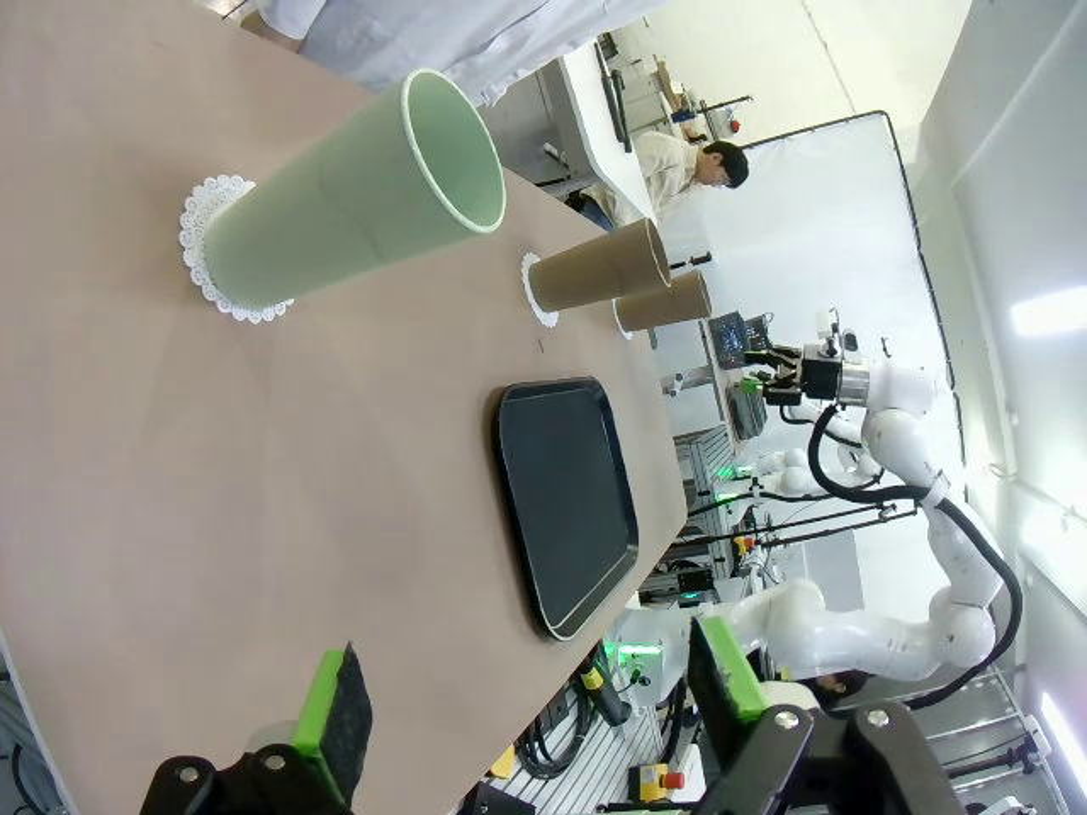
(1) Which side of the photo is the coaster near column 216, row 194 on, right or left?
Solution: left
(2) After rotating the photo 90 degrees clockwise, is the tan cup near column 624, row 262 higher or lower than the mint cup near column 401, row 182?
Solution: lower
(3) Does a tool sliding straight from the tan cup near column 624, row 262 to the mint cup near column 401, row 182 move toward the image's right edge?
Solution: no
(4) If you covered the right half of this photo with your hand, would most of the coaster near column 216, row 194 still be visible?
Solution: yes
